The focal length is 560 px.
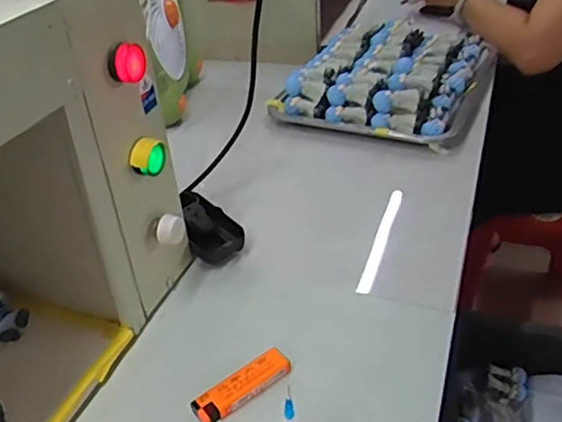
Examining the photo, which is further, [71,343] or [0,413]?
[71,343]

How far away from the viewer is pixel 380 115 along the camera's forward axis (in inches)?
27.90

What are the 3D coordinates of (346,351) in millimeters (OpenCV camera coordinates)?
(53, 113, 455)

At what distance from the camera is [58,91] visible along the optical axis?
1.151ft

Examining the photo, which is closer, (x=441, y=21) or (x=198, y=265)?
(x=198, y=265)

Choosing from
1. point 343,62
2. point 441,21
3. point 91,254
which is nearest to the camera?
point 91,254

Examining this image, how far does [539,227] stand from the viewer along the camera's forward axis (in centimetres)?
113.5

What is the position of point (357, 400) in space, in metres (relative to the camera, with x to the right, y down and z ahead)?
(0.056, 0.138, 0.414)

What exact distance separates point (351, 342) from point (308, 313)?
0.05m

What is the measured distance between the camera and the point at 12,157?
40.0 centimetres

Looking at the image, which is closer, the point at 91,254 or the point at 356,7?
the point at 91,254

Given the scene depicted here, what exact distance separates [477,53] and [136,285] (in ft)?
2.02

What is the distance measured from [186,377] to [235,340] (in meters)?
0.06

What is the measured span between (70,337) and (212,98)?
463mm

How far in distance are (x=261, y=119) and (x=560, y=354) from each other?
531 millimetres

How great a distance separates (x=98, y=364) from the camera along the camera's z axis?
0.44 meters

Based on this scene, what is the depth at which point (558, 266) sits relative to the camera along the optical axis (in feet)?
4.00

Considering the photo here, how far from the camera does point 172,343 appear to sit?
476mm

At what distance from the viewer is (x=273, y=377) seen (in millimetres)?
434

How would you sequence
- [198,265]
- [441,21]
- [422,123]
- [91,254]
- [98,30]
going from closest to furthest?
[98,30], [91,254], [198,265], [422,123], [441,21]

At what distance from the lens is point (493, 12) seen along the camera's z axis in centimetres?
91.2

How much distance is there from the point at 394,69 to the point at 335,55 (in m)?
0.10

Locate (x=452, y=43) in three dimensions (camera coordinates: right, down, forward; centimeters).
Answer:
(26.1, -25.6, 87.2)
